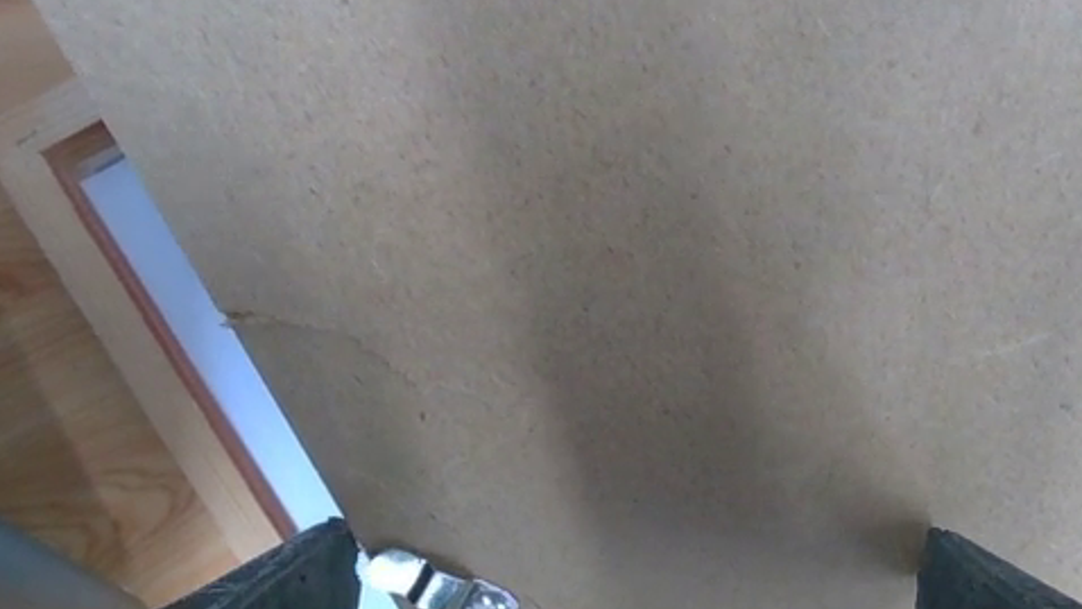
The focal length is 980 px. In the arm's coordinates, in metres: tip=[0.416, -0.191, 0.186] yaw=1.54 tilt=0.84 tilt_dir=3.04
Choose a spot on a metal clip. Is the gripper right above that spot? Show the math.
Metal clip: at (442, 594)
Going straight down, the gripper lands at: (633, 549)
Gap right in the image: about -0.029 m
Gap up in the image: about -0.008 m
Image right, in the arm's axes = (cos(yaw), sin(yaw)) = (cos(1.54), sin(1.54)) = (0.031, 1.000)
Image up, in the arm's axes = (-sin(yaw), cos(yaw)) = (-1.000, 0.031)
Move = gap right * image right + gap up * image up = -0.029 * (0.031, 1.000) + (-0.008) * (-1.000, 0.031) = (0.007, -0.029) m
Goal = tip + move = (0.416, -0.191) + (0.007, -0.029) = (0.423, -0.220) m
Distance to move = sqrt(0.007^2 + (-0.029)^2) = 0.030 m
Lined up (within 0.02 m)? 0.030 >= 0.02, so no
